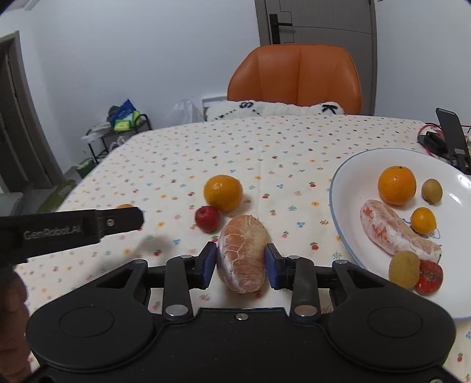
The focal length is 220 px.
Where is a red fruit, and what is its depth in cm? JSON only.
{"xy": [206, 216], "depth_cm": 19.5}
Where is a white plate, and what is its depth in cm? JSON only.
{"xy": [353, 185], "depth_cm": 19.0}
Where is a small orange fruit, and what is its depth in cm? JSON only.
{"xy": [422, 218], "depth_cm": 14.4}
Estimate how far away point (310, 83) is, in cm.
64.7
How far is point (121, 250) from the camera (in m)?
0.195
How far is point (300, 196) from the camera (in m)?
0.225
